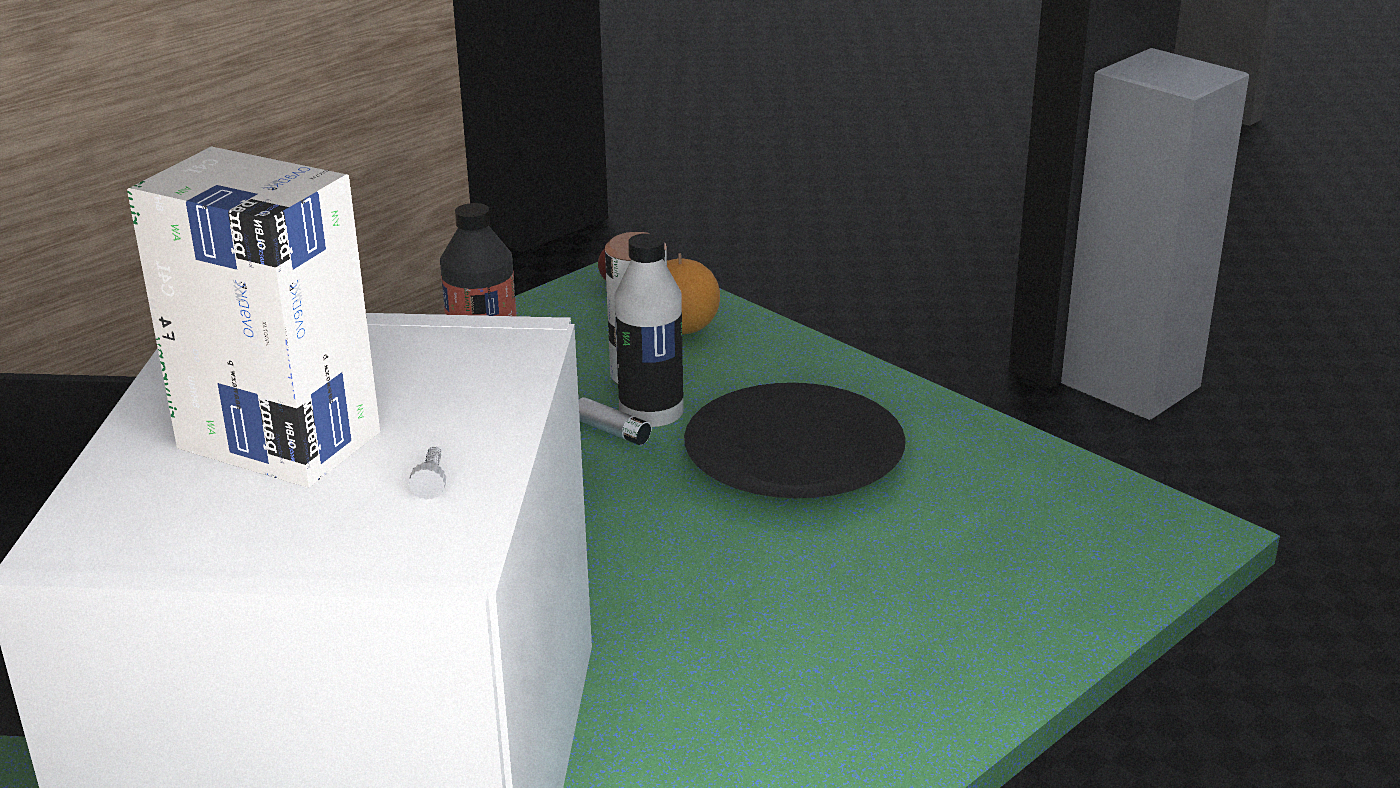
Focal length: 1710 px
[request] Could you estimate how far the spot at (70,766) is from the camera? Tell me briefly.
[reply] Its depth is about 903 millimeters.
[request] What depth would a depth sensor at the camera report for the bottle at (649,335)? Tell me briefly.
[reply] 1422 millimeters or so.
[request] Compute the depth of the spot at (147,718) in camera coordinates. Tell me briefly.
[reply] 882 millimeters.
